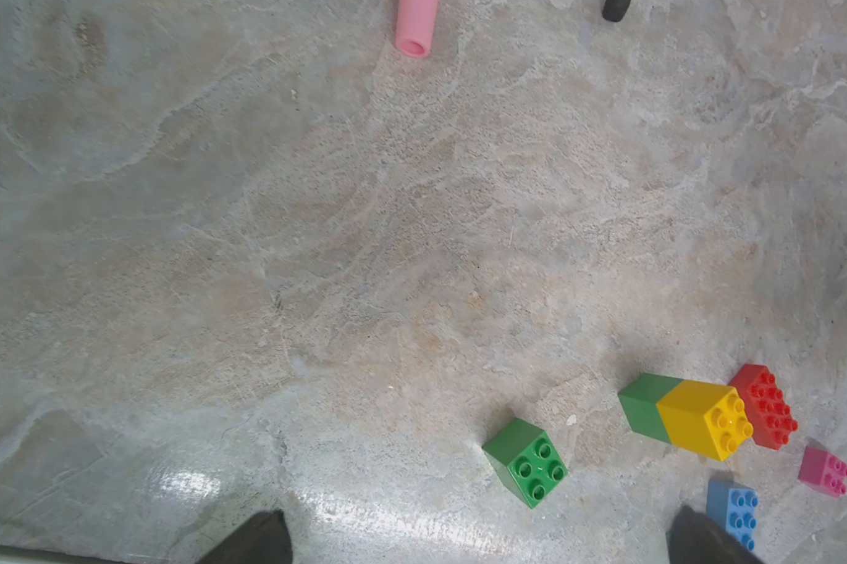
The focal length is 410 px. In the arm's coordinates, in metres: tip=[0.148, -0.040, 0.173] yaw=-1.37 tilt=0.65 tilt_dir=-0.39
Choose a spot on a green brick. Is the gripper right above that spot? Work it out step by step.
Green brick: pixel (524, 458)
Spot straight below the gripper: (373, 401)
Gap right in the picture ≈ 0.080 m
Gap up in the picture ≈ -0.029 m
Picture right, in the arm's axes = (cos(yaw), sin(yaw)) = (cos(-1.37), sin(-1.37)) = (0.199, -0.980)
Picture up, in the arm's axes = (-sin(yaw), cos(yaw)) = (0.980, 0.199)
Move = gap right · picture right + gap up · picture up = 0.080 · (0.199, -0.980) + (-0.029) · (0.980, 0.199) = (-0.013, -0.084) m
Target = tip + move = (0.148, -0.040) + (-0.013, -0.084) = (0.135, -0.124) m
Length of the move = √((-0.013)² + (-0.084)²) = 0.085 m
Lined up (within 0.02 m)? 0.085 ≥ 0.02, so no
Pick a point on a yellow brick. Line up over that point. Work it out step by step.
Yellow brick: pixel (701, 409)
Spot straight below the gripper: (373, 401)
Gap right in the picture ≈ 0.184 m
Gap up in the picture ≈ -0.006 m
Picture right, in the arm's axes = (cos(yaw), sin(yaw)) = (cos(-1.37), sin(-1.37)) = (0.199, -0.980)
Picture up, in the arm's axes = (-sin(yaw), cos(yaw)) = (0.980, 0.199)
Move = gap right · picture right + gap up · picture up = 0.184 · (0.199, -0.980) + (-0.006) · (0.980, 0.199) = (0.031, -0.182) m
Target = tip + move = (0.148, -0.040) + (0.031, -0.182) = (0.179, -0.222) m
Length of the move = √(0.031² + (-0.182)²) = 0.185 m
Lined up before the move (within 0.02 m)? 0.185 ≥ 0.02, so no
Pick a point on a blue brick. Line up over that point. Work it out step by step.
Blue brick: pixel (734, 501)
Spot straight below the gripper: (373, 401)
Gap right in the picture ≈ 0.274 m
Gap up in the picture ≈ -0.088 m
Picture right, in the arm's axes = (cos(yaw), sin(yaw)) = (cos(-1.37), sin(-1.37)) = (0.199, -0.980)
Picture up, in the arm's axes = (-sin(yaw), cos(yaw)) = (0.980, 0.199)
Move = gap right · picture right + gap up · picture up = 0.274 · (0.199, -0.980) + (-0.088) · (0.980, 0.199) = (-0.032, -0.286) m
Target = tip + move = (0.148, -0.040) + (-0.032, -0.286) = (0.116, -0.326) m
Length of the move = √((-0.032)² + (-0.286)²) = 0.288 m
Lined up before the move (within 0.02 m)? 0.288 ≥ 0.02, so no
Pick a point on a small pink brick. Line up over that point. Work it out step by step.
Small pink brick: pixel (825, 471)
Spot straight below the gripper: (373, 401)
Gap right in the picture ≈ 0.395 m
Gap up in the picture ≈ -0.081 m
Picture right, in the arm's axes = (cos(yaw), sin(yaw)) = (cos(-1.37), sin(-1.37)) = (0.199, -0.980)
Picture up, in the arm's axes = (-sin(yaw), cos(yaw)) = (0.980, 0.199)
Move = gap right · picture right + gap up · picture up = 0.395 · (0.199, -0.980) + (-0.081) · (0.980, 0.199) = (-0.001, -0.403) m
Target = tip + move = (0.148, -0.040) + (-0.001, -0.403) = (0.147, -0.443) m
Length of the move = √((-0.001)² + (-0.403)²) = 0.403 m
Lined up before the move (within 0.02 m)? 0.403 ≥ 0.02, so no
